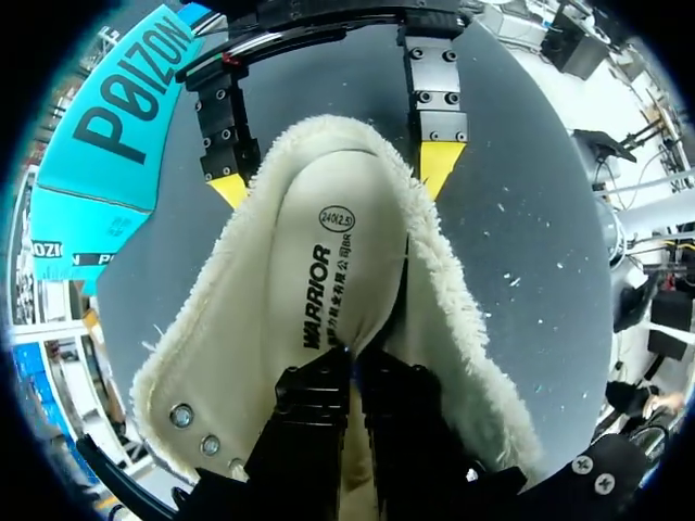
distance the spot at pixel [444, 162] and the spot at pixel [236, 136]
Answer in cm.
about 9.0 cm
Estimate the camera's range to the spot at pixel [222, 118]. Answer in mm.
about 73 mm
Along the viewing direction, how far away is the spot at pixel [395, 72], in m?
about 0.122 m
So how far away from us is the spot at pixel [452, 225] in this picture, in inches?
about 4.5 in
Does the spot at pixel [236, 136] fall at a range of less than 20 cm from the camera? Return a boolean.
true
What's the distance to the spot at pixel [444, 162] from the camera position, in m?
about 0.082 m
